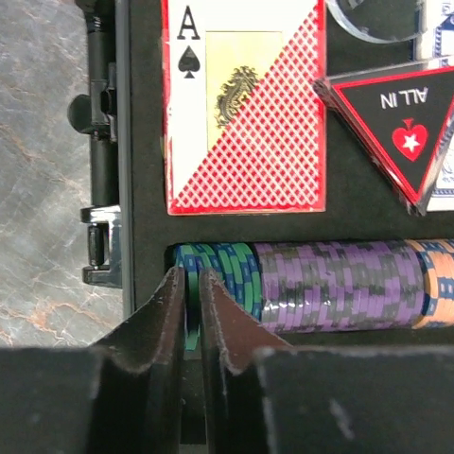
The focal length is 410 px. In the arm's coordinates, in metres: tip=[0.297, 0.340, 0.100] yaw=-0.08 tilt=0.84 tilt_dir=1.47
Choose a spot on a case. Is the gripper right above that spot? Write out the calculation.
Case: pixel (135, 234)
Where the gripper would land: (191, 270)
Error right in the picture ~ -0.023 m
Error up in the picture ~ 0.013 m
Picture right, in the arm's axes = (cos(yaw), sin(yaw)) = (cos(-0.08), sin(-0.08)) = (0.997, -0.080)
Picture up, in the arm's axes = (-sin(yaw), cos(yaw)) = (0.080, 0.997)
Move = error right * picture right + error up * picture up = -0.023 * (0.997, -0.080) + 0.013 * (0.080, 0.997) = (-0.022, 0.015) m
Target = tip + move = (0.297, 0.340) + (-0.022, 0.015) = (0.275, 0.355) m
Distance to move = sqrt((-0.022)**2 + 0.015**2) = 0.027 m
Lined up (within 0.02 m)? 0.027 >= 0.02, so no
